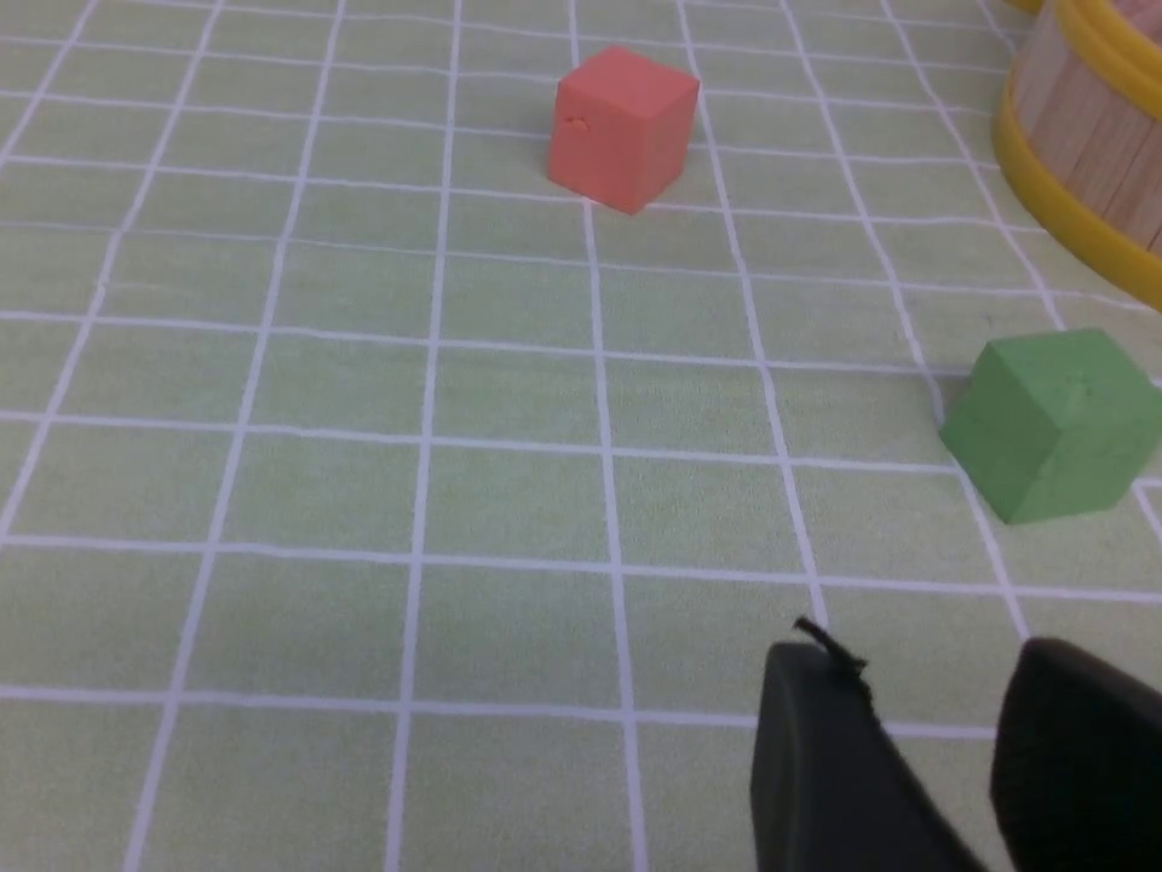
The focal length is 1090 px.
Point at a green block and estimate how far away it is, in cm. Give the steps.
Location: (1057, 424)
Edges: (983, 350), (1122, 498)
Apparent span = sqrt((1122 - 983)^2 + (498 - 350)^2) = 203 px
Actual span: about 5.3 cm
Depth = focal length * actual span / apparent span = 1090 * 5.3 / 203 = 28.5 cm
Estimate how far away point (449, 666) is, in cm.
23.8
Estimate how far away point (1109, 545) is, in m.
0.280
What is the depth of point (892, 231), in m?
0.373
